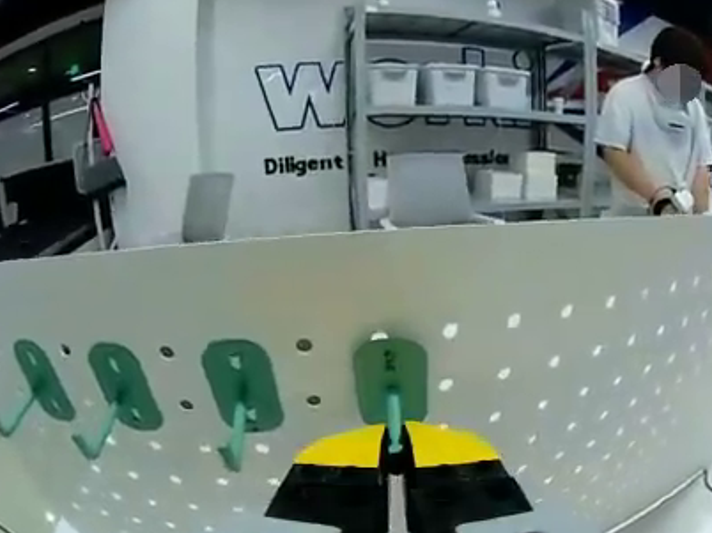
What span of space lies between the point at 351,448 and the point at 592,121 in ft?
8.35

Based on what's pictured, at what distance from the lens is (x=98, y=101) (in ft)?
5.79

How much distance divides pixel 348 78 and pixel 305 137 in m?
0.48

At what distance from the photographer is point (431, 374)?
0.450 feet

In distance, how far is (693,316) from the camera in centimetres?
15.4

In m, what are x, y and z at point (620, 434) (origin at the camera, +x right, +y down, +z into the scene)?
(0.170, 0.114, 0.182)

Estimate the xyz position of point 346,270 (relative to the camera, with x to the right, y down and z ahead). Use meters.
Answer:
(-0.003, 0.001, 0.118)

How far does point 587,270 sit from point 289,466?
0.15 m

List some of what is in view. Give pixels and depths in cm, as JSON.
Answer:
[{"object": "person", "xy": [665, 135], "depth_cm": 95.8}, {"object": "white perforated mounting plate", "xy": [608, 347], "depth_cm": 14.8}]

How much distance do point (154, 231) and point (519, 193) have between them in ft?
7.87

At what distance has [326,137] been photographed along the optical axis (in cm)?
239.8

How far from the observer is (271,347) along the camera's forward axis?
0.12 m

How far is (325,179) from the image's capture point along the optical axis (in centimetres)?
250.7

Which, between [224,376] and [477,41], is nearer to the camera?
[224,376]

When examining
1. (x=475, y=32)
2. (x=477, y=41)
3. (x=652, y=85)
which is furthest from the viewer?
(x=477, y=41)

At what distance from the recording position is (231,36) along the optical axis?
6.774ft

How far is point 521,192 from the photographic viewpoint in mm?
2228

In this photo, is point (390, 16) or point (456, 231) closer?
point (456, 231)
